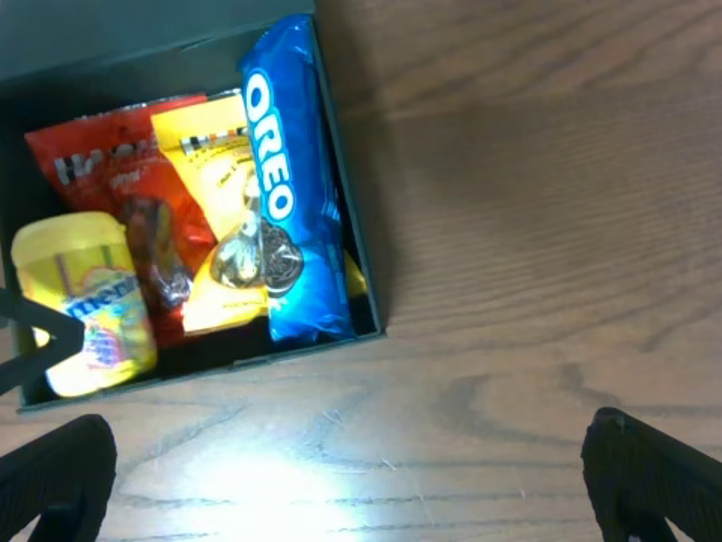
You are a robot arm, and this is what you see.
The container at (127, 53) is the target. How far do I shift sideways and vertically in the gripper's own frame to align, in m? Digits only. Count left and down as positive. +0.123, -0.068
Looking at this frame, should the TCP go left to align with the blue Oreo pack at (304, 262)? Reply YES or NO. YES.
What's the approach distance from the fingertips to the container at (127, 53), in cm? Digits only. 22.4
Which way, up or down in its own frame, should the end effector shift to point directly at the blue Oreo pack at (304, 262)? down
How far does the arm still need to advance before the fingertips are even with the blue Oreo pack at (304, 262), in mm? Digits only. 152
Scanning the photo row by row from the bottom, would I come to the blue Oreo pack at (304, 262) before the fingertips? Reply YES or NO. NO.
